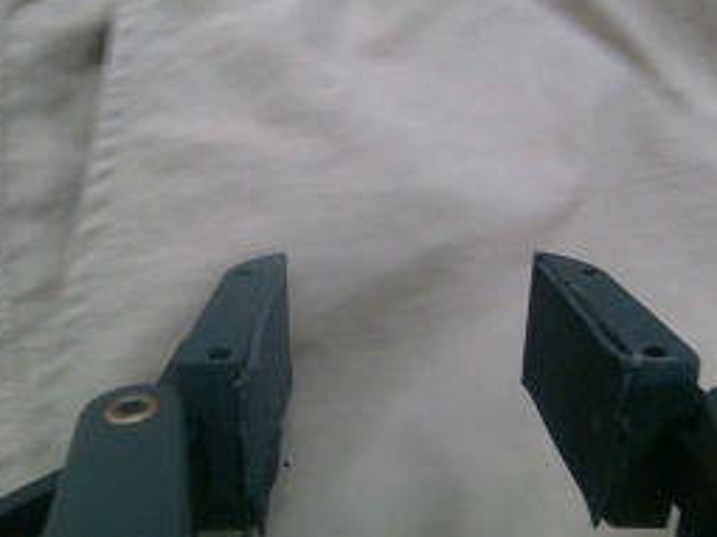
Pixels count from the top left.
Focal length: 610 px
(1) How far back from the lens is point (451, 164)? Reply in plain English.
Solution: Roughly 0.191 m from the viewpoint.
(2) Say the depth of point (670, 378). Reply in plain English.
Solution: Approximately 0.074 m.
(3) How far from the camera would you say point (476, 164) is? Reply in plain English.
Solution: Around 0.195 m.
